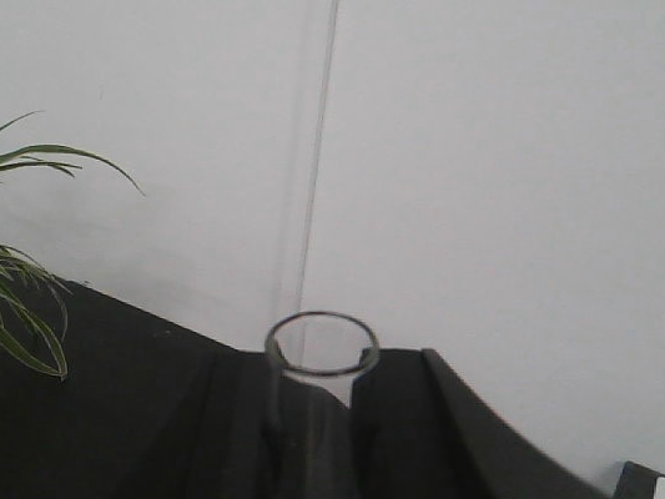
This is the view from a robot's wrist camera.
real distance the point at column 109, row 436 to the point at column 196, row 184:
364 millimetres
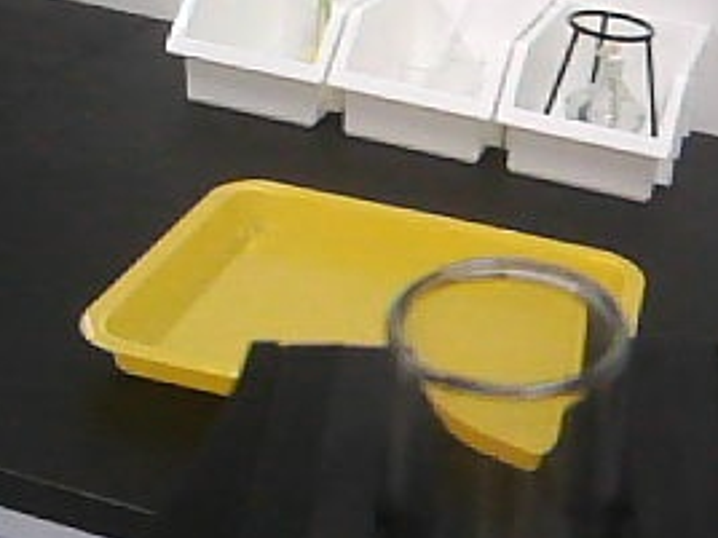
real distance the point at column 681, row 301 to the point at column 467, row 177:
252 millimetres
